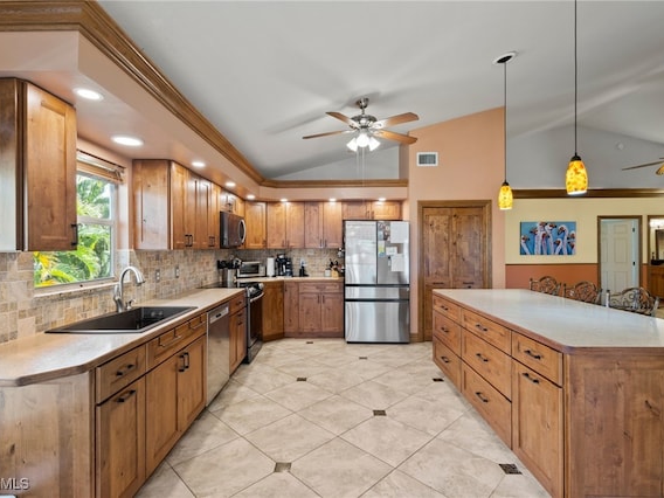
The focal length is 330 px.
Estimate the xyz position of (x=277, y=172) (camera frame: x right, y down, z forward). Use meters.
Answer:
(-0.95, -1.33, 5.63)

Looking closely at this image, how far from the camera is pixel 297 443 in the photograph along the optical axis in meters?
2.35

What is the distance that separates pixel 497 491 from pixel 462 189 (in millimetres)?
4022

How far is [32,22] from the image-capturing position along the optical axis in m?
1.40

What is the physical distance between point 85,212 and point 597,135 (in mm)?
9019

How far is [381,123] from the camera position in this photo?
10.4 ft

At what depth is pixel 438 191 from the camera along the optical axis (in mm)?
5056

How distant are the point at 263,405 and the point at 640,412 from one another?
2.56 metres

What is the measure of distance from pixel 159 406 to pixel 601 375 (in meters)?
2.45

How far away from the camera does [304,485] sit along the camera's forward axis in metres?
1.93

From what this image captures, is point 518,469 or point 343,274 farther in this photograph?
point 343,274

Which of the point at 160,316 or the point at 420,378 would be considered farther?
the point at 420,378

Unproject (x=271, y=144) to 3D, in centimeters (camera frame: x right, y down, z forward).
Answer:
(-76, -131, 406)

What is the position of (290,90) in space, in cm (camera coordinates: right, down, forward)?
(-37, -140, 288)

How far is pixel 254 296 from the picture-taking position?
433 centimetres

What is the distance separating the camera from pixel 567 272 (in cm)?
675

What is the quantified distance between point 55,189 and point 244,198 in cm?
361

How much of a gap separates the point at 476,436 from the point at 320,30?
311 centimetres

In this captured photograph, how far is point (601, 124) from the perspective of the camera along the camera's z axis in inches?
264

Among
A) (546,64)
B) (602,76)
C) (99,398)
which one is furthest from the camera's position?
(602,76)

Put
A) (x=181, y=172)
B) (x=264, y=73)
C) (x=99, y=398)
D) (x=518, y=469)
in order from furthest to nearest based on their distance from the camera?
(x=181, y=172), (x=264, y=73), (x=518, y=469), (x=99, y=398)

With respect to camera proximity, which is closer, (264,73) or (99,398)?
(99,398)

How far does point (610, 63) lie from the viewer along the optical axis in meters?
3.98
